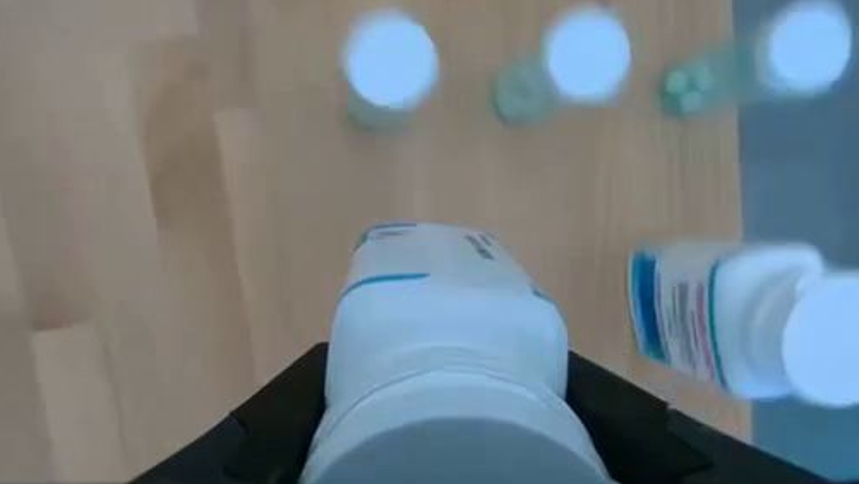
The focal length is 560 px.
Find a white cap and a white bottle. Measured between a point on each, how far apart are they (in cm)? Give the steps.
White cap: at (388, 55), depth ≈ 15.9 cm
White bottle: at (780, 325), depth ≈ 15.9 cm
Offset in the image plane ≈ 13.6 cm
Depth offset = 15.9 − 15.9 = 0.0 cm
Total distance = √(offset in the image plane² + depth offset²) = √(13.6² + 0.0²) = 13.6 cm
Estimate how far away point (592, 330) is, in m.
0.236
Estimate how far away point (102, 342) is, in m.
0.366
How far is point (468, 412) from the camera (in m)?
0.061
